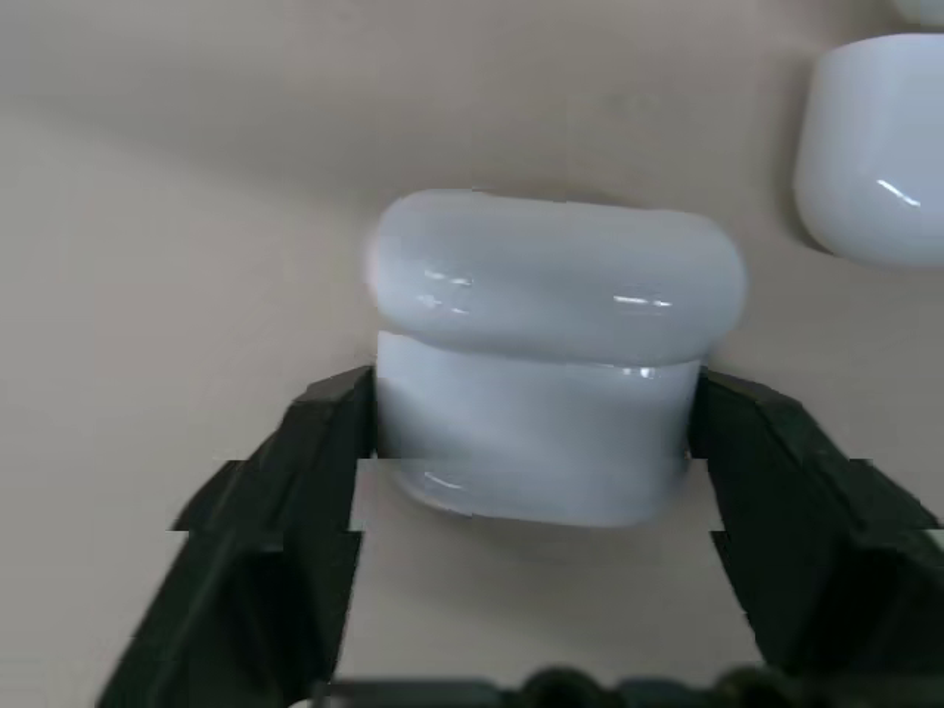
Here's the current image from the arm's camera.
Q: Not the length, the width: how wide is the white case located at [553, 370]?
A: around 4.9 centimeters
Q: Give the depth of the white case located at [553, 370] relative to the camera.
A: around 8.5 centimeters
